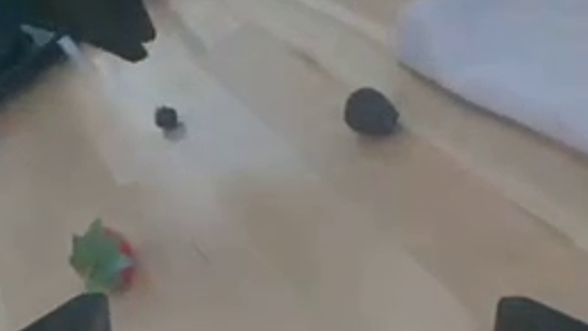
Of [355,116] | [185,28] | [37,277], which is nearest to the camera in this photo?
[355,116]

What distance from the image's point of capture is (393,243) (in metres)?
0.33

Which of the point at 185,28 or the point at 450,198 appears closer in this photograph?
the point at 450,198

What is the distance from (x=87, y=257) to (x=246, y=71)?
0.597ft

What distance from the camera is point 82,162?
512 mm

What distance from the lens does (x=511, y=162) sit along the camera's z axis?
0.34 m

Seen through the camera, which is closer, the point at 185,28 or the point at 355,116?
the point at 355,116

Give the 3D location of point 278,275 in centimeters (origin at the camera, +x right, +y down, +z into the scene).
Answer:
(-0.8, 5.3, 35.0)

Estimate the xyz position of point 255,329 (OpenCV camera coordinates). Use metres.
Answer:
(-0.018, 0.075, 0.331)

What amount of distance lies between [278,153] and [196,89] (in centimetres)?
12.0

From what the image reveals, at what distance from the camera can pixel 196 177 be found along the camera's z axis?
0.44m

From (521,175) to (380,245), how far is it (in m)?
0.07

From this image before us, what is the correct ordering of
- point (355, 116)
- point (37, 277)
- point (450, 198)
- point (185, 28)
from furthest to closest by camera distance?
1. point (185, 28)
2. point (37, 277)
3. point (355, 116)
4. point (450, 198)

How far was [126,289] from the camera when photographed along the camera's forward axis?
0.39 metres

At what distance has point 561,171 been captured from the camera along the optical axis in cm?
32.4

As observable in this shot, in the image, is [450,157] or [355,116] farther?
[355,116]

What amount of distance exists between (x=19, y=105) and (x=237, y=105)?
10.10 inches

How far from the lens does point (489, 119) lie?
1.205 feet

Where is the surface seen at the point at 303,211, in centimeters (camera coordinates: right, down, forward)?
(0.4, 2.4, 37.5)

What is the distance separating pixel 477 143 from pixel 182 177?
0.18 metres

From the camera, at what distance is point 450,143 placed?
0.37 meters

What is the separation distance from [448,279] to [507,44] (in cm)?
13.9

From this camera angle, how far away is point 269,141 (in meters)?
0.43
